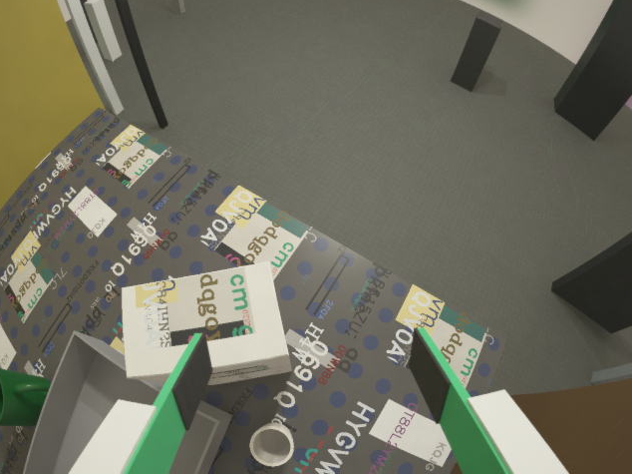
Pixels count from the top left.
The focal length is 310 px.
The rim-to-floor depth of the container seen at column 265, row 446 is 0.046 meters.
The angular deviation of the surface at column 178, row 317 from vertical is 90 degrees.
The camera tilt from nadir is 27 degrees.
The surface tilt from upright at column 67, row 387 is 0 degrees.
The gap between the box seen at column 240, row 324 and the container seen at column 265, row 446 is 0.052 meters.
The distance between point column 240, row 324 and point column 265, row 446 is 0.220 meters.
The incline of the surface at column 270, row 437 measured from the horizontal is 0 degrees.
